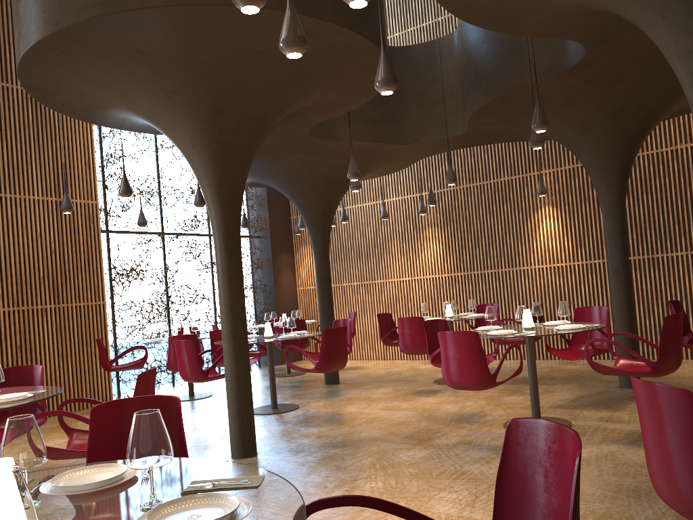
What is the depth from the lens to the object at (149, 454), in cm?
189.2
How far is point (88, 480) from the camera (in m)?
2.185
